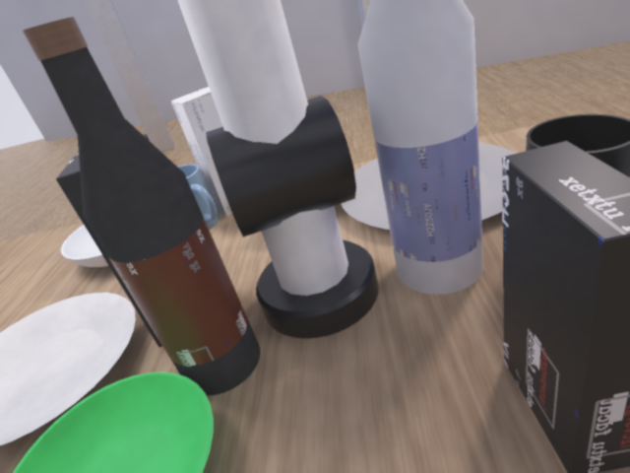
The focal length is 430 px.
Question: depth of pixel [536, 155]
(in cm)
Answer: 23.8 centimetres

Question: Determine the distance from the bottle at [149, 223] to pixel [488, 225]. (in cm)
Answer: 37.3 centimetres

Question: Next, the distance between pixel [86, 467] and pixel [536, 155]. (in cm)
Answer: 39.8 centimetres

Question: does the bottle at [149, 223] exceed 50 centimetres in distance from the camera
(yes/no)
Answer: no

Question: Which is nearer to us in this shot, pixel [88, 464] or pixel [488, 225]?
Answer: pixel [88, 464]

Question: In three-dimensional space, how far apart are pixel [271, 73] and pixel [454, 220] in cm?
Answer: 19.6 centimetres

